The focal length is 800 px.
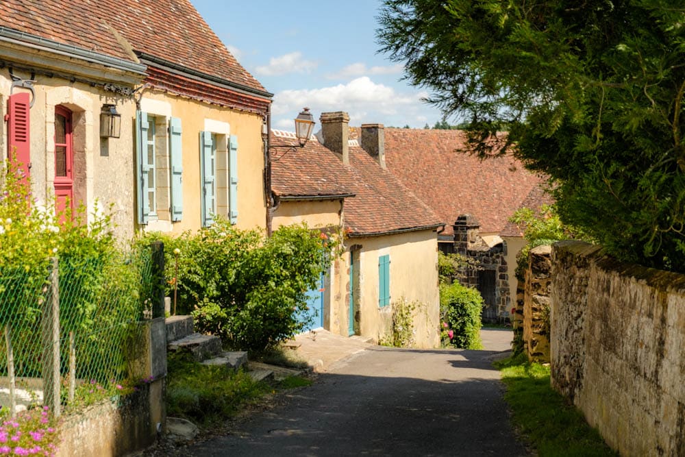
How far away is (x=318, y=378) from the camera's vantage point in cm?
1235

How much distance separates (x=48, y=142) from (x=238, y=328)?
3.81 metres

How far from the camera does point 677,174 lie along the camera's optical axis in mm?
5543

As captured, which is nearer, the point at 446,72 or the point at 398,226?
the point at 446,72

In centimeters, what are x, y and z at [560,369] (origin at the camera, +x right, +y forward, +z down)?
(256, 941, 166)

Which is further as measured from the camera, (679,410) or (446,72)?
(446,72)

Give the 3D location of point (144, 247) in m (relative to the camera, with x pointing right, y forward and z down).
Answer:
(-1.93, 7.82, 0.19)

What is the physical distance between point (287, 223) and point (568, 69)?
1238cm

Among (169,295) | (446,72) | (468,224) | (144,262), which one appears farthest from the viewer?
(468,224)

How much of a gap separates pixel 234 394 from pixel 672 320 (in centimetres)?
541

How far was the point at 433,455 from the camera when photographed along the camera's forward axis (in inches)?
290

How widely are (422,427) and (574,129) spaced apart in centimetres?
351

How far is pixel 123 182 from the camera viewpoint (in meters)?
11.3

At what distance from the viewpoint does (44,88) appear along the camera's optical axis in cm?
957

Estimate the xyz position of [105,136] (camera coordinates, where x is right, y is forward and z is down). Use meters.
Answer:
(-3.22, 10.88, -1.25)

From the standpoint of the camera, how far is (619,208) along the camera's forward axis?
6.07 meters

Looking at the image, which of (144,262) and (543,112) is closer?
(543,112)

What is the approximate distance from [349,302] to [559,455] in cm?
1409

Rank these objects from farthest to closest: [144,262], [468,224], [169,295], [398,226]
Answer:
1. [468,224]
2. [398,226]
3. [169,295]
4. [144,262]

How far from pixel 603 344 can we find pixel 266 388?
15.8 feet

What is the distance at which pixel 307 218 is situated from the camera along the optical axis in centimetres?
1834

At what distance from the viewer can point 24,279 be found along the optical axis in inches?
230

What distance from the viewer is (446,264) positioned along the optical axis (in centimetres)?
2867
